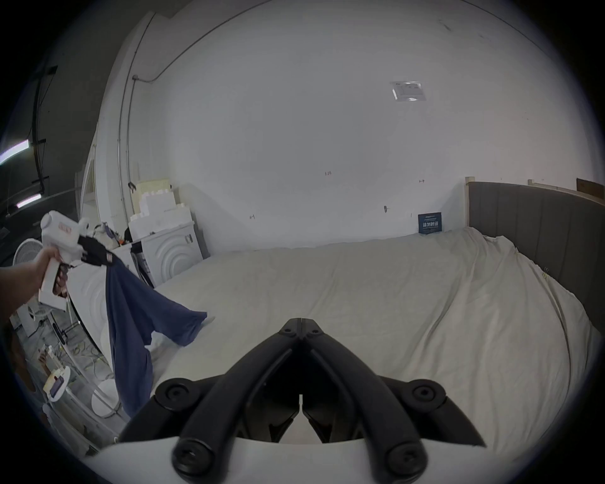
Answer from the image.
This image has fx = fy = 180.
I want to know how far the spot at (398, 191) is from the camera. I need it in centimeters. 100.7 cm
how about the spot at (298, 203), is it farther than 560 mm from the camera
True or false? true
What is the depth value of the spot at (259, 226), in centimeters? 136.3 cm
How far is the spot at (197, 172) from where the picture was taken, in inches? 55.3 in
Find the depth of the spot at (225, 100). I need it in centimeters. 112.1 cm
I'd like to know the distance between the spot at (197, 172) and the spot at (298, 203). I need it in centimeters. 105.1 cm
